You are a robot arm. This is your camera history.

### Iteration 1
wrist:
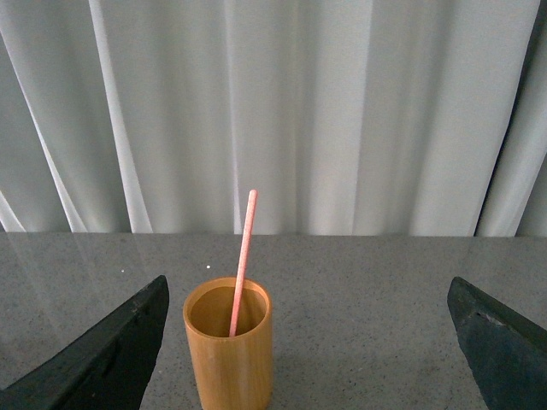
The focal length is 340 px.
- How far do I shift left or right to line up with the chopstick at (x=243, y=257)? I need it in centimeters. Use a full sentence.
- I need to move sideways to line up with the chopstick at (x=243, y=257), and the move is 3.8 centimeters left.
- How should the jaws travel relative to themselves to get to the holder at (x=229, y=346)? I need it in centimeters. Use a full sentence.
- Using the gripper's own axes, the move from the fingertips to the holder at (x=229, y=346) is 4.5 centimeters left, 16.9 centimeters down and 11.0 centimeters forward.

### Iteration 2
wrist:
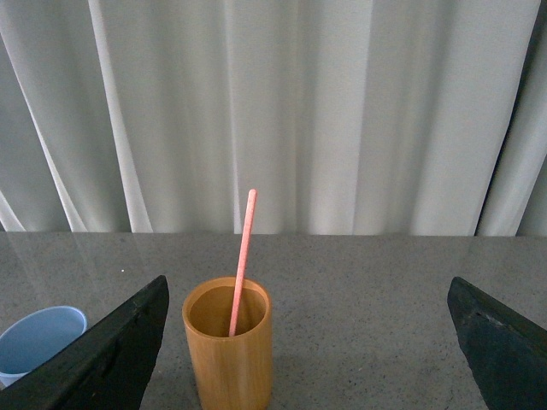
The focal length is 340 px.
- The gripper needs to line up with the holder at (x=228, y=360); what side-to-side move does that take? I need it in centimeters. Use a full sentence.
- The lateral shift required before the jaws line up with the holder at (x=228, y=360) is 4.7 centimeters left.
